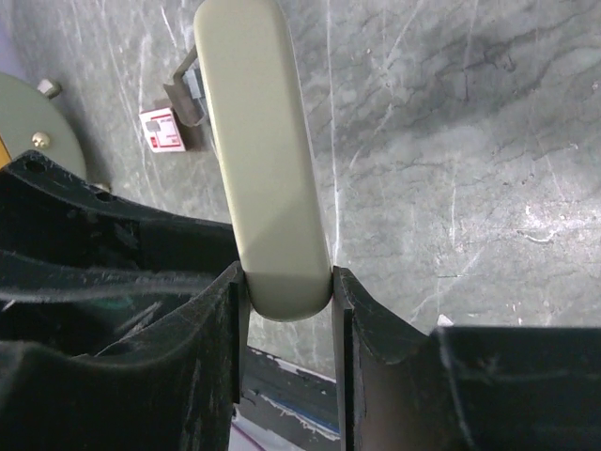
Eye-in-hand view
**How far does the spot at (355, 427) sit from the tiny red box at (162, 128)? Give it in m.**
0.32m

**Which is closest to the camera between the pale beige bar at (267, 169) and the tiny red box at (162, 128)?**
the pale beige bar

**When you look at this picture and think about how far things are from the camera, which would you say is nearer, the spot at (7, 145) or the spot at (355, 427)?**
the spot at (355, 427)

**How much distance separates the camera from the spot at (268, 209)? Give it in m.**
0.13m

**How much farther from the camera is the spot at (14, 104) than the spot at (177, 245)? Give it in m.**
0.33m

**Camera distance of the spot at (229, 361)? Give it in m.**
0.11m

